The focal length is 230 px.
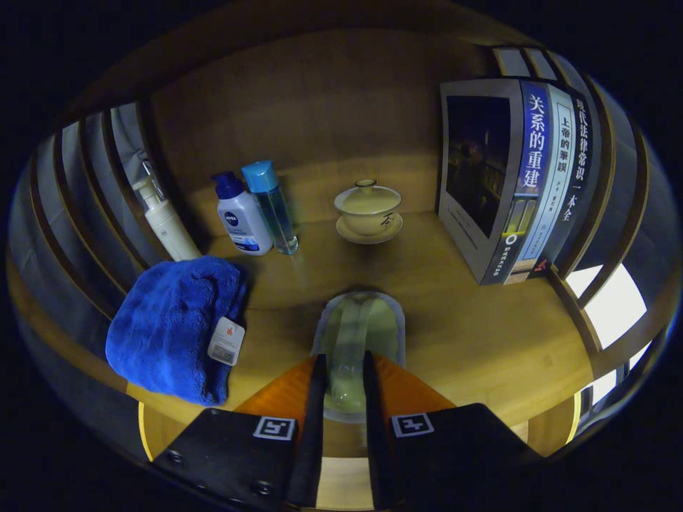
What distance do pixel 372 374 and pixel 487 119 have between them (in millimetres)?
245

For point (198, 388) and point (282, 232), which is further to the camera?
point (282, 232)

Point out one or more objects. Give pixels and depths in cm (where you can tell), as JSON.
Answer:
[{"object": "white pump bottle", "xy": [165, 222], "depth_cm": 25.6}, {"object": "lidded teacup", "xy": [368, 208], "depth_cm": 26.0}, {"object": "dark blue cap", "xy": [228, 186], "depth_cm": 25.0}, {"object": "countertop", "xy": [452, 335], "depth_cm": 18.5}, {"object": "clear glass", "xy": [357, 335]}, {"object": "light blue cap", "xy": [260, 176], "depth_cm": 22.9}]

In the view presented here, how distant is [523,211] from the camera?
150 mm

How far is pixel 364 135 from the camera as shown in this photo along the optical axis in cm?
27.2

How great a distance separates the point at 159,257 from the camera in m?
0.27

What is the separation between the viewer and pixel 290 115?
24.9 cm

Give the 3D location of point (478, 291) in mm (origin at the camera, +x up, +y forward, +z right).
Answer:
(-42, 219, 148)

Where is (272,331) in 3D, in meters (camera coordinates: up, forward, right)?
(-0.087, 0.219, -0.071)

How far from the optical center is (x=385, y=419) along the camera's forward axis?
67mm

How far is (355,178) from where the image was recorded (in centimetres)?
32.0

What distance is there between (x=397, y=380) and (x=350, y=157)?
0.30 m

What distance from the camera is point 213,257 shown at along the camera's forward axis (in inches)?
8.45

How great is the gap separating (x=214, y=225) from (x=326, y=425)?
391 millimetres

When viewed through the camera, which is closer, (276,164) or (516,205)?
(516,205)

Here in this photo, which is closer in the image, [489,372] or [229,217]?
[489,372]

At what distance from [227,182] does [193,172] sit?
0.401ft

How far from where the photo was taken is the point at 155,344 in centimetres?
14.7
